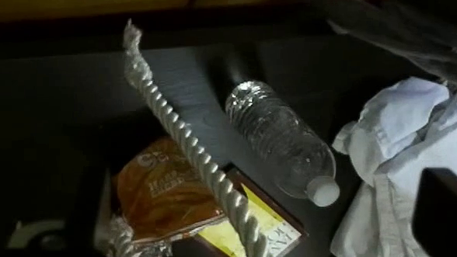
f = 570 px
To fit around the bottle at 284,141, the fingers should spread 5.5 centimeters.
